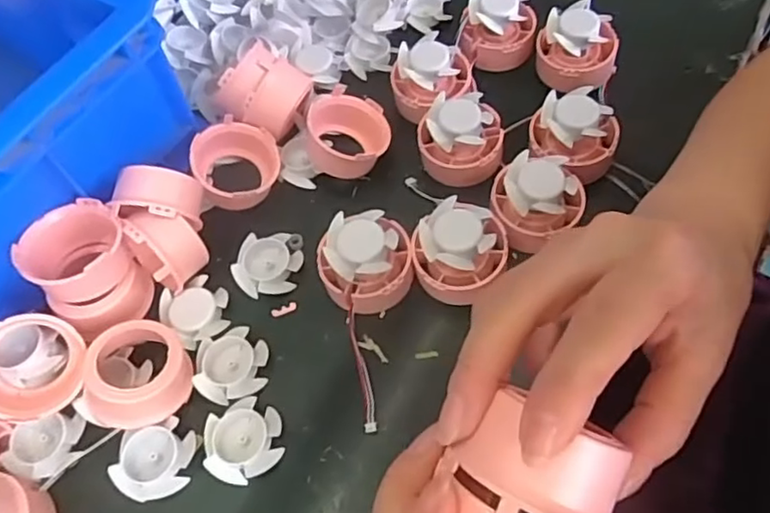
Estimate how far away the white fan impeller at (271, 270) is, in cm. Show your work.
Edge pixels: (230, 266), (302, 266)
Physical size ~ 4.3 cm
Size in the image = 302 - 230 = 72 px
Focal length ~ 630 px
Distance = focal length * physical size / size in the image = 630 * 4.3 / 72 = 37.6 cm
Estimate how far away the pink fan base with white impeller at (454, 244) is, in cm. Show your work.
Edge pixels: (455, 195), (455, 306)
Physical size ~ 6.3 cm
Size in the image = 306 - 195 = 111 px
Distance = focal length * physical size / size in the image = 630 * 6.3 / 111 = 35.8 cm
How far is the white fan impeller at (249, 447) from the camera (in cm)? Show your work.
Edge pixels: (243, 398), (243, 486)
Physical size ~ 4.6 cm
Size in the image = 486 - 398 = 88 px
Distance = focal length * physical size / size in the image = 630 * 4.6 / 88 = 32.9 cm
